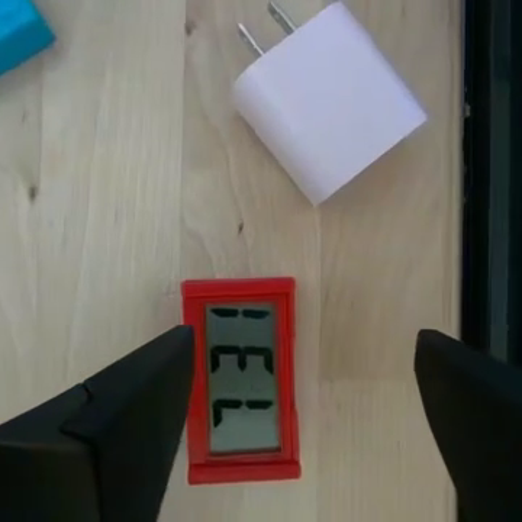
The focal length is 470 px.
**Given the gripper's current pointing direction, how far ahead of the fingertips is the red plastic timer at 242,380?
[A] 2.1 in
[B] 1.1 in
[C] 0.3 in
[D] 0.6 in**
[B] 1.1 in

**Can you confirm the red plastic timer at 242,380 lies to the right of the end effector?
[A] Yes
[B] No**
[B] No

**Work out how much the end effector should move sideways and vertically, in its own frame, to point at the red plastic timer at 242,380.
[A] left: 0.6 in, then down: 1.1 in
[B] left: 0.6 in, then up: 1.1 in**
[A] left: 0.6 in, then down: 1.1 in

